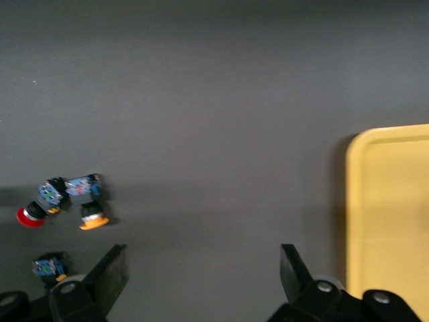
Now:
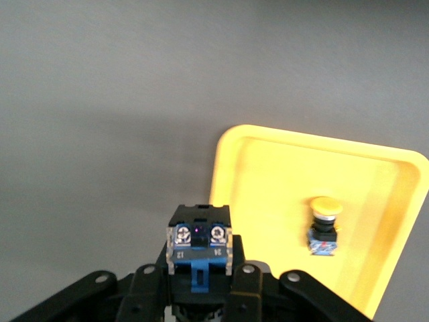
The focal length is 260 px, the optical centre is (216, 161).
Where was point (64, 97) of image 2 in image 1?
[173, 147]
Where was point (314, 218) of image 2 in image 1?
out of view
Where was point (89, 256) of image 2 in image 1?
[212, 311]
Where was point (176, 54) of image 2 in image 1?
[281, 81]
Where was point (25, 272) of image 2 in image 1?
out of view
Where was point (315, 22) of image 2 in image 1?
[409, 23]
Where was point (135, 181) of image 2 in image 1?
[255, 215]
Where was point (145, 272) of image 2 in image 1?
on the gripper
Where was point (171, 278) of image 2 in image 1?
on the gripper
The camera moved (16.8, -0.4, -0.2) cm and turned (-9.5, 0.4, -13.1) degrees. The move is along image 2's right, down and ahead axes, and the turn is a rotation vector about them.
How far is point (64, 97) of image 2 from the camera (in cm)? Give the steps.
Same point in image 1: (173, 147)
Lens distortion: small
With the camera's turn undone = (173, 147) rotated by (9.5, -0.4, 13.1) degrees = (179, 93)
Shift in x = 179 - 64 = 115 px
Pixels from centre = 179 - 216 = -37 px
Depth = (focal length × move right - pixels from centre × move ahead) / shift = (260 × 16.8 - (-37) × (-0.2)) / 115 = (4368 - 7.4) / 115 = 4360.6 / 115 = 37.9 cm
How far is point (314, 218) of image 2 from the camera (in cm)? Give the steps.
Same point in image 1: out of view, so can't triangulate
Depth ≈ 35.5 cm
